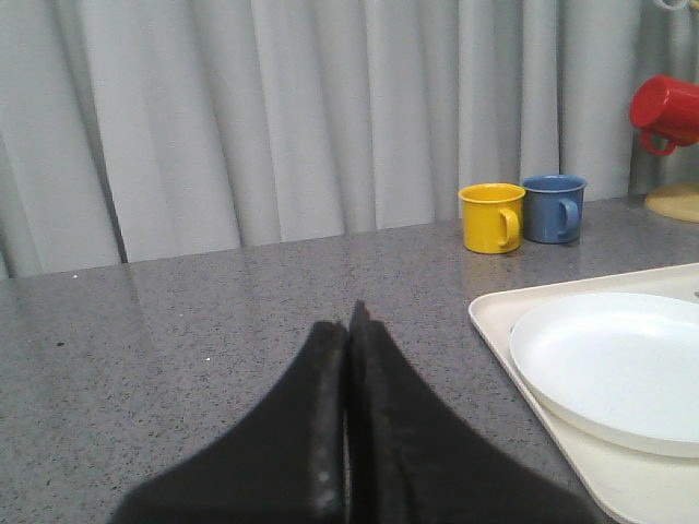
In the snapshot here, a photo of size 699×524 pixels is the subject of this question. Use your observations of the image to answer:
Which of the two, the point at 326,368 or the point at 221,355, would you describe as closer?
the point at 326,368

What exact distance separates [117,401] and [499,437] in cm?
29.9

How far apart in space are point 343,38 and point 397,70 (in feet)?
0.263

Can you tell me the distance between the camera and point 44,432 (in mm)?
408

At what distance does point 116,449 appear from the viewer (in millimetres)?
383

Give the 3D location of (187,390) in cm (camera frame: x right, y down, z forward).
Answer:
(-13.4, 12.5, 44.2)

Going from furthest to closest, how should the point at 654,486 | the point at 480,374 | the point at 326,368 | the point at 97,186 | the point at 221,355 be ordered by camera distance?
the point at 97,186 → the point at 221,355 → the point at 480,374 → the point at 654,486 → the point at 326,368

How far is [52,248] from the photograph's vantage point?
71.7 centimetres

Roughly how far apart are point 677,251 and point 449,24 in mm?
394

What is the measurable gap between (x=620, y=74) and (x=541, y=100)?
11.5cm

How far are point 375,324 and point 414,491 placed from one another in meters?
0.055

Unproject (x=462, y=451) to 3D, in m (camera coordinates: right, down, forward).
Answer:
(0.015, 0.028, 0.070)

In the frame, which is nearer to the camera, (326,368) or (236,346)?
(326,368)

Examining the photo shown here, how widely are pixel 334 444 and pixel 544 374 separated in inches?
14.94

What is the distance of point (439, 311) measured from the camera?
52.8cm

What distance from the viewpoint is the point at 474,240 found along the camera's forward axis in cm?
65.6

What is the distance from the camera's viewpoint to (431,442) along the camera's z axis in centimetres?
7.2

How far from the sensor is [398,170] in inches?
29.52

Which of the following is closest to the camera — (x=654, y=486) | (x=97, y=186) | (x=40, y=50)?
(x=654, y=486)

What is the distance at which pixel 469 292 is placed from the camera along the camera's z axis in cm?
56.2

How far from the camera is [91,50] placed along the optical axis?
2.126 ft

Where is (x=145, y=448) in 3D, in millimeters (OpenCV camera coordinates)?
(-144, 148, 381)

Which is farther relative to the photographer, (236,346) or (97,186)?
(97,186)
